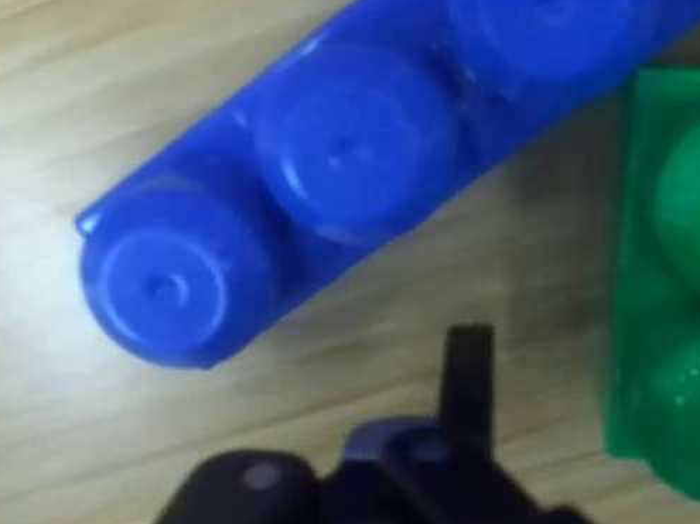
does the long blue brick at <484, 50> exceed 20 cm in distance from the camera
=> No
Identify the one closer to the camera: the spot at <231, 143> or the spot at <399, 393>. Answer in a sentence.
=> The spot at <231, 143> is the nearer one.
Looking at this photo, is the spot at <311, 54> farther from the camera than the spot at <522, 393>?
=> No
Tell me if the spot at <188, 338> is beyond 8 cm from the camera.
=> Yes
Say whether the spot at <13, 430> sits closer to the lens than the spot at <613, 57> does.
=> No
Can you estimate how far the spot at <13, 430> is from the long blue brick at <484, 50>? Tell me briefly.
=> roughly 12.2 cm
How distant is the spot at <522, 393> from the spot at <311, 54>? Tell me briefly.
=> Best guess: 7.6 cm.
